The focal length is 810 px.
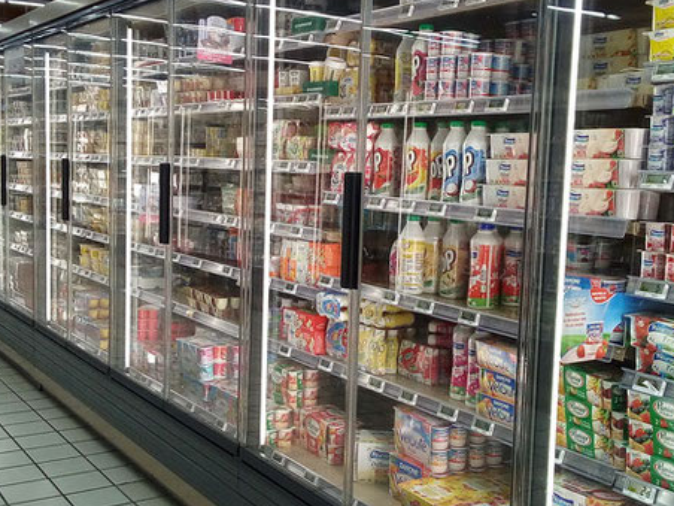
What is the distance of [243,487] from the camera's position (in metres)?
3.32

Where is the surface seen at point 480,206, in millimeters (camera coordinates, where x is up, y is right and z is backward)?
(137, 426, -2382)

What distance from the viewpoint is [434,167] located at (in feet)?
8.94

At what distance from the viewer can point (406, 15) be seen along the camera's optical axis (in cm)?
262

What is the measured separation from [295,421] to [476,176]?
1475 mm

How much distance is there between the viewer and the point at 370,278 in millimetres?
3030

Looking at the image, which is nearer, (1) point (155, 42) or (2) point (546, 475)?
(2) point (546, 475)

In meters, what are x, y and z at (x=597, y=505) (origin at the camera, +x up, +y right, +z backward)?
(-0.68, 0.70, -2.18)

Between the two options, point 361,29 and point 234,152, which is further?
point 234,152

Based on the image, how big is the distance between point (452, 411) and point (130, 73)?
2.93m

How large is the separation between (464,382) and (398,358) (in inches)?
15.4

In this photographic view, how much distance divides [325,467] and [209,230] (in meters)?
1.63

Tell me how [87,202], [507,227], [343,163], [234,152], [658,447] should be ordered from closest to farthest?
1. [658,447]
2. [507,227]
3. [343,163]
4. [234,152]
5. [87,202]

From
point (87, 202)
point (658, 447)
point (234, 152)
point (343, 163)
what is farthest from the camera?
point (87, 202)

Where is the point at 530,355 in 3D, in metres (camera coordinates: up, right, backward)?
(-0.26, 0.49, -2.06)

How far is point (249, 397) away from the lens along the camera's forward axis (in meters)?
3.37

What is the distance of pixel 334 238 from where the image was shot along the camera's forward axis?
323 centimetres

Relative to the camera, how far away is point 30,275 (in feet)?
21.0

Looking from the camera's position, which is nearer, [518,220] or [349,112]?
[518,220]

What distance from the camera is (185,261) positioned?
3934 millimetres

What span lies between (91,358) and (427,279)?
278 cm

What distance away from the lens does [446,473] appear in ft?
9.00

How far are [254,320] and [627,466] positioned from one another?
1.67m
